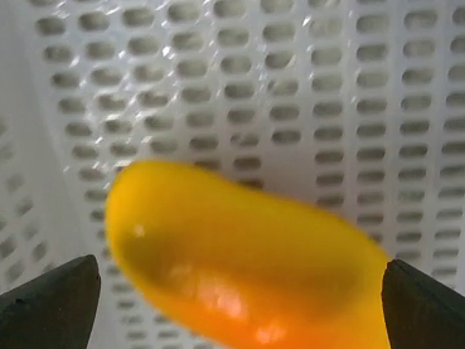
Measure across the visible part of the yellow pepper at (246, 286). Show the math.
Physical size ≈ 5.4 cm
Edge pixels: (226, 346), (277, 196)
Size in pixels = sqrt((277 - 226)^2 + (346 - 196)^2) = 158 px
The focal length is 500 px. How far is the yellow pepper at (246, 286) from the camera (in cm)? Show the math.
Distance from the camera = focal length * physical size / size in pixels = 500 * 5.4 / 158 = 17.1 cm
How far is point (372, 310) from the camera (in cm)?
16.3
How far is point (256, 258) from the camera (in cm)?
15.7
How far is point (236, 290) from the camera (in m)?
0.158
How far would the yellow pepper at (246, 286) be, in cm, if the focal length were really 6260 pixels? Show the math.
Distance from the camera = focal length * physical size / size in pixels = 6260 * 5.4 / 158 = 213.9 cm
